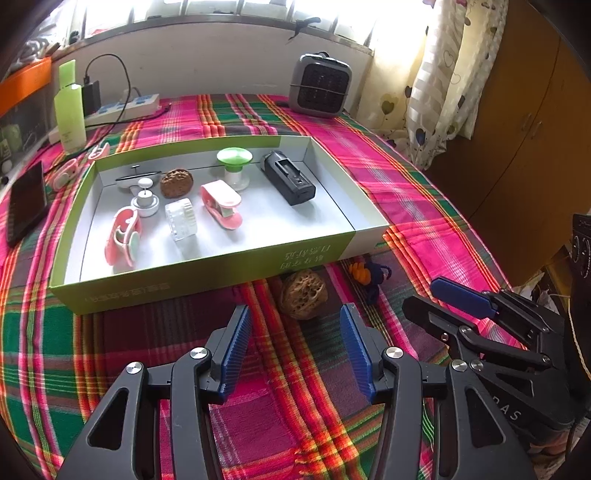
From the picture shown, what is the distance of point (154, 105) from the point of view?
0.942 ft

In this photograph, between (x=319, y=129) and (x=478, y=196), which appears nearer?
(x=319, y=129)

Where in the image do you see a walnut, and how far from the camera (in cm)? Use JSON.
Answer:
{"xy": [177, 182], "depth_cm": 16.4}

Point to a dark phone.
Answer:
(27, 203)

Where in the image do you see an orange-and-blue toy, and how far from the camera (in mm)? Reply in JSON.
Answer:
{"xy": [369, 275], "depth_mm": 160}

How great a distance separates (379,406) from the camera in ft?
0.369

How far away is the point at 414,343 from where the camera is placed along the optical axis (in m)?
0.146

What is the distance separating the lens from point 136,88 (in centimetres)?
34.0

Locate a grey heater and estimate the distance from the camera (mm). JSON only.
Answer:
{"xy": [319, 86], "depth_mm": 352}

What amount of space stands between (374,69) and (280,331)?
77.7 centimetres

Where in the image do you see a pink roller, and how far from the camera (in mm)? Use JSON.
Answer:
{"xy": [123, 236], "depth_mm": 127}

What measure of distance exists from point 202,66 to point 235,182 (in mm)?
471

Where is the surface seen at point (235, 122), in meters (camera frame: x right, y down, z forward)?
(-0.094, -0.202, 0.307)

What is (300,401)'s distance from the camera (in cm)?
10.8

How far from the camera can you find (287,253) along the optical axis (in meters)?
0.137

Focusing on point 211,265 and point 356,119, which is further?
point 356,119

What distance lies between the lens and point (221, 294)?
0.139 meters

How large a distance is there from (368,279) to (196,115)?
367mm

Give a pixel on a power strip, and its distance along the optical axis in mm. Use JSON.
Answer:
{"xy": [140, 109], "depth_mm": 275}

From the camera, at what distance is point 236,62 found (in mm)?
416

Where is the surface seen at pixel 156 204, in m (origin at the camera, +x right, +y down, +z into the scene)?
(-0.114, -0.039, 0.159)

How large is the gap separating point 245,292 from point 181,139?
0.235 metres

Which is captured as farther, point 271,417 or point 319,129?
point 319,129
